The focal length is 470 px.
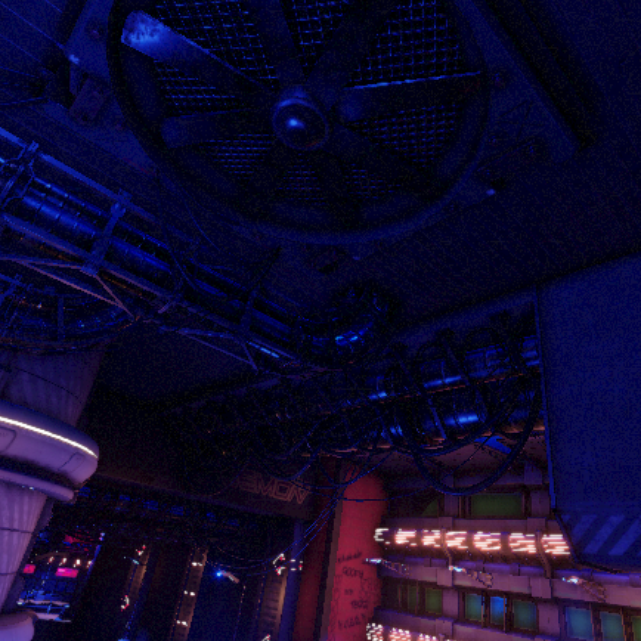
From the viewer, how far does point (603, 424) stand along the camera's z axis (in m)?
7.86

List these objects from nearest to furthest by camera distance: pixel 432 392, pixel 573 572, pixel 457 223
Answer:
pixel 457 223 < pixel 432 392 < pixel 573 572

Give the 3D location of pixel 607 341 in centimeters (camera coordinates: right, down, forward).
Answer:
(527, 39, 836)

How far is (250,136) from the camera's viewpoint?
22.6ft

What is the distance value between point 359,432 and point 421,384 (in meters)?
3.53

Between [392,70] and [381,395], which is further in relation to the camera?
[381,395]

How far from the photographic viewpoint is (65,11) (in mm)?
5409

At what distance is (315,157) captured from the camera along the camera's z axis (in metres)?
6.77

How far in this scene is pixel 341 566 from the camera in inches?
1004

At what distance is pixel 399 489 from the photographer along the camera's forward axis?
2851 cm

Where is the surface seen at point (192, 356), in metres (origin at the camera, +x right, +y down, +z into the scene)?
(-4.38, 1.24, 16.75)

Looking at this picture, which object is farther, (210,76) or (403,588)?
(403,588)

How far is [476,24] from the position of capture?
449 centimetres

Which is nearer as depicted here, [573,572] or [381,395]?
[381,395]

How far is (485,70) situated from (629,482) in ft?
21.3

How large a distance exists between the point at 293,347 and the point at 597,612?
19.3 metres

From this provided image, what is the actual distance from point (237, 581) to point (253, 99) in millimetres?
27647

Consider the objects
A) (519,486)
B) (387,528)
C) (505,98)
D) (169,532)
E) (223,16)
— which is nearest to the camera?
(505,98)

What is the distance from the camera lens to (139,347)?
1673cm

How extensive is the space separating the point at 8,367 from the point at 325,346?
8777 mm

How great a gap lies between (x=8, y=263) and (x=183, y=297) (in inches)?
310

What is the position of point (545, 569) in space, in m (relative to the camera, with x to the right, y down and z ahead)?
(10.03, 11.01, 20.57)

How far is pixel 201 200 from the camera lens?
24.8 ft
